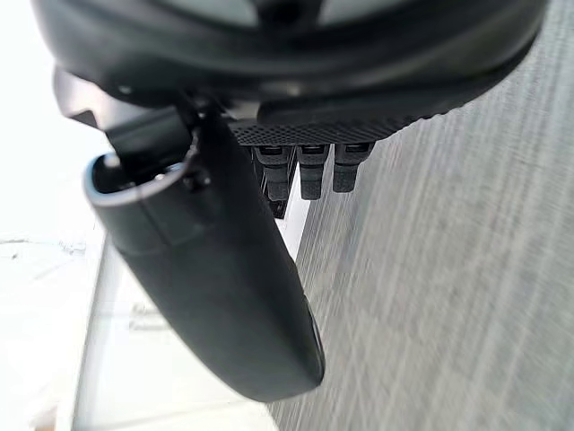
- The surface at (333, 311) or the surface at (273, 303): which one is farther away from the camera?
1) the surface at (333, 311) 2) the surface at (273, 303)
- 1) the surface at (333, 311)
- For this image, is the surface at (444, 256) less than 50 cm away from the camera?
1) No 2) Yes
- 1) No
- Need the camera-distance difference: the surface at (479, 111) minus the surface at (347, 135).
1) 33.0 cm 2) 18.2 cm 3) 59.9 cm 4) 108.5 cm
- 3) 59.9 cm
- If I'm looking through this camera, how far away is the surface at (523, 189)?
1) 122.7 cm 2) 39.6 cm 3) 57.7 cm 4) 84.2 cm
- 3) 57.7 cm
- Range to the surface at (544, 37)?
1) 57.5 cm 2) 87.1 cm 3) 132.0 cm 4) 38.0 cm
- 1) 57.5 cm
- Measure the surface at (544, 37) to the surface at (523, 189), straight line.
1) 15.9 cm 2) 34.3 cm
- 2) 34.3 cm
